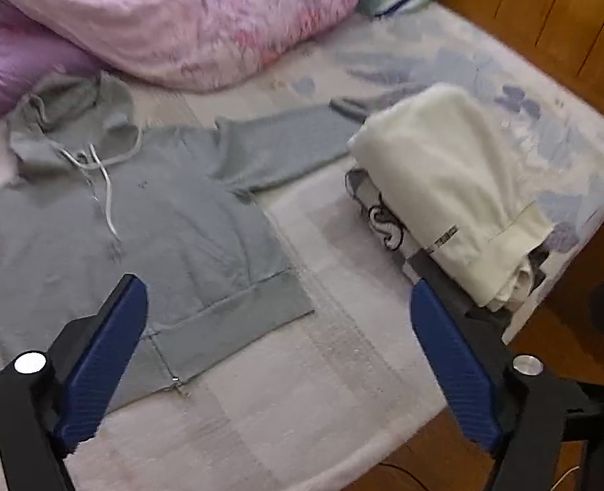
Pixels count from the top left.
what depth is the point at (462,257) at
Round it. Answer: ~22 in
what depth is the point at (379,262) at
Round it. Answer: ~25 in
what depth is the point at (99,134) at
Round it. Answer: ~27 in
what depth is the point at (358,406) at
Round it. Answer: ~20 in
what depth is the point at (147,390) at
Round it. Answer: ~19 in
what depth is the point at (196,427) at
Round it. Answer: ~18 in
